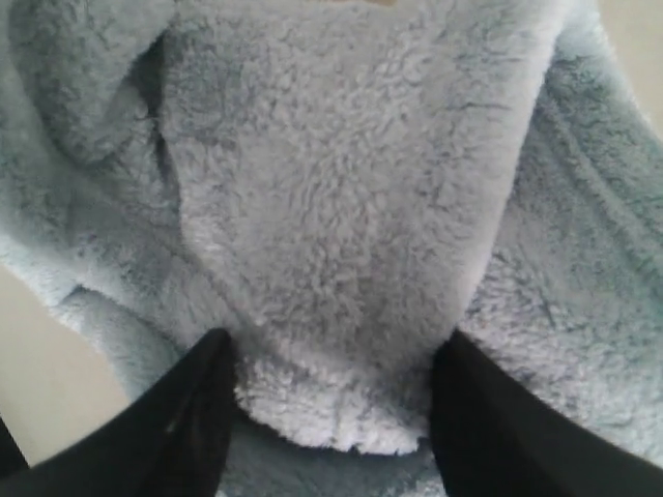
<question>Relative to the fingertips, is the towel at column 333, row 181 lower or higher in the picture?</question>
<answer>higher</answer>
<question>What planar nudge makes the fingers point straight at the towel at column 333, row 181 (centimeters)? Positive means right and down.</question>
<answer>0.1, -4.4</answer>
